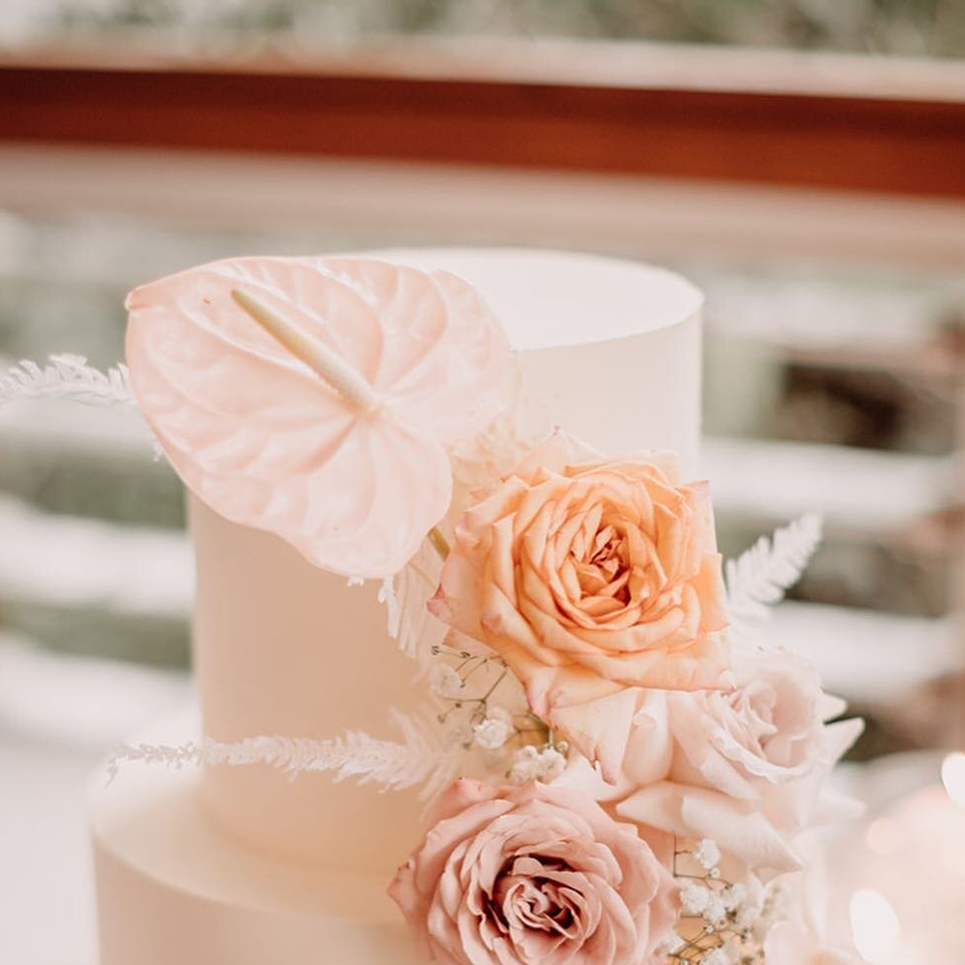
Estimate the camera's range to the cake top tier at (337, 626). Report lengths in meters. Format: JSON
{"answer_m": 0.708}
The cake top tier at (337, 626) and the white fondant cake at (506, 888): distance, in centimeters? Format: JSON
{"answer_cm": 8.6}
